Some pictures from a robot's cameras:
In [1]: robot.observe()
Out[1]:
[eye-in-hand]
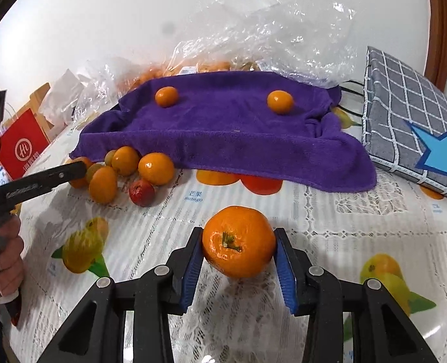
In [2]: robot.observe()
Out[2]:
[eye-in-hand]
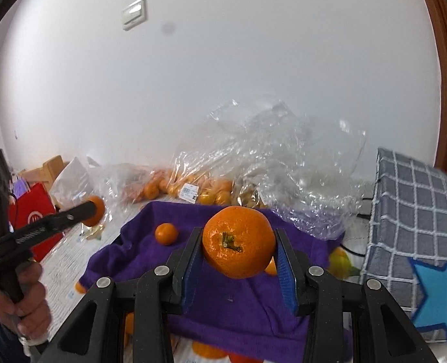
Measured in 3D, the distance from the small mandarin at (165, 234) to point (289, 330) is 23.8 cm.
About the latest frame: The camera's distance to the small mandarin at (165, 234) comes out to 31.6 cm.
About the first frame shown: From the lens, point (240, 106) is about 27.4 cm away.
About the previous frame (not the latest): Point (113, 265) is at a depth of 13.3 cm.
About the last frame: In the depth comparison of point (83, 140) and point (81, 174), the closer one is point (81, 174).
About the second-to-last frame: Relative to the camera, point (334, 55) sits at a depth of 24.0 cm.
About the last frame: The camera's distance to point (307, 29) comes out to 30.0 cm.
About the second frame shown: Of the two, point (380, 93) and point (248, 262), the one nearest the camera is point (248, 262).
